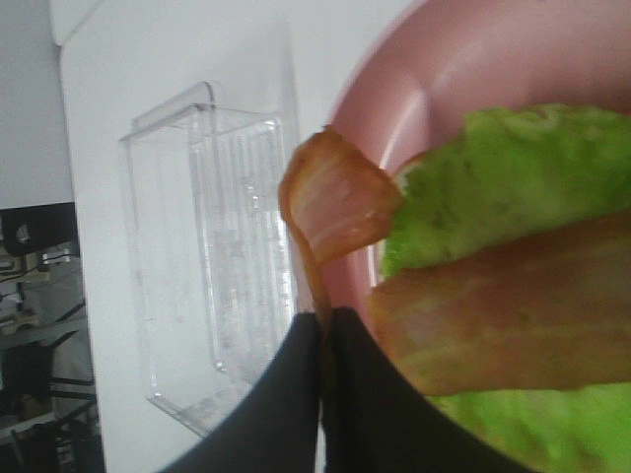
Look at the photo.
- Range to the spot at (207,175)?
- 356 mm from the camera.
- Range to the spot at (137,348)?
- 518 mm from the camera.
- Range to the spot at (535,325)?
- 144 mm from the camera.
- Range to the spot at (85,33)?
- 537 mm from the camera.
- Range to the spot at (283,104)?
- 280 mm from the camera.
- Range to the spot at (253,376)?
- 334 mm from the camera.
